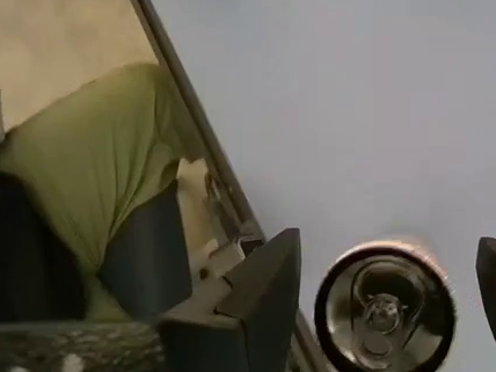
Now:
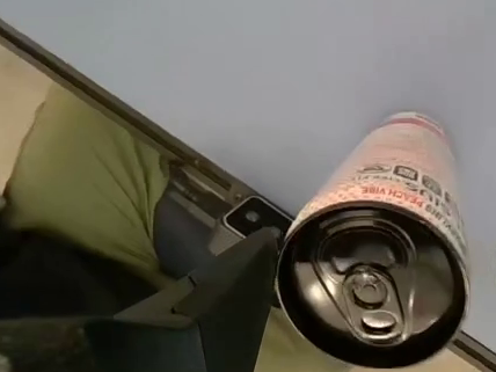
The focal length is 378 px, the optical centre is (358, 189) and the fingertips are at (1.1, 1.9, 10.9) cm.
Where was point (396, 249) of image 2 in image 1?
[414, 296]
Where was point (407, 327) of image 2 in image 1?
[399, 358]
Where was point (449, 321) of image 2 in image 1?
[431, 362]
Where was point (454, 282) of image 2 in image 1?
[446, 333]
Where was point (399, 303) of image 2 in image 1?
[401, 335]
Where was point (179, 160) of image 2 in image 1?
[217, 180]
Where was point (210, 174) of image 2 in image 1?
[235, 204]
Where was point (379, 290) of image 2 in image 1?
[390, 321]
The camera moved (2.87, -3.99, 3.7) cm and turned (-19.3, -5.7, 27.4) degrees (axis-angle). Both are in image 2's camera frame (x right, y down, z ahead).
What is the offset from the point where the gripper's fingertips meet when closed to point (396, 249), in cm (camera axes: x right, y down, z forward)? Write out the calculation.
In image 1: (414, 296)
Lens distortion: small
Without the rotation = (414, 296) rotated by (19.3, 5.7, -27.4) degrees = (464, 125)
Parallax in y = 125 - 249 = -124 px
Pixels from centre = 125 - 189 = -64 px
Depth = (focal length * move down - pixels from centre * move ahead) / parallax = (378 * (-3.99) - (-64) * 3.7) / (-124) = (-1508.22 - (-236.8)) / (-124) = -1271.42 / (-124) = 10.3 cm
Right of the camera = (x - centre x) * depth / focal length = (396 - 358) * 10.3 / 378 = 1.0 cm
Down from the camera = (y - centre y) * depth / focal length = (249 - 189) * 10.3 / 378 = 1.6 cm
From the fingertips = (right, down, depth) - fingertips = (1.0, 1.6, 10.3) - (1.1, 1.9, 10.9) = (-0.1, -0.3, -0.6) cm
Would closing now pinch that exact spot? yes
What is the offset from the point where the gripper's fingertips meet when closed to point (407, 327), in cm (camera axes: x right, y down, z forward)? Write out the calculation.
In image 1: (399, 358)
Lens distortion: small
Without the rotation = (399, 358) rotated by (19.3, 5.7, -27.4) degrees = (473, 184)
Parallax in y = 184 - 327 = -143 px
Pixels from centre = 184 - 189 = -5 px
Depth = (focal length * move down - pixels from centre * move ahead) / parallax = (378 * (-3.99) - (-5) * 3.7) / (-143) = (-1508.22 - (-18.5)) / (-143) = -1489.72 / (-143) = 10.4 cm
Right of the camera = (x - centre x) * depth / focal length = (407 - 358) * 10.4 / 378 = 1.3 cm
Down from the camera = (y - centre y) * depth / focal length = (327 - 189) * 10.4 / 378 = 3.8 cm
From the fingertips = (right, down, depth) - fingertips = (1.3, 3.8, 10.4) - (1.1, 1.9, 10.9) = (0.2, 1.9, -0.5) cm
Would closing now pinch that exact spot? maybe
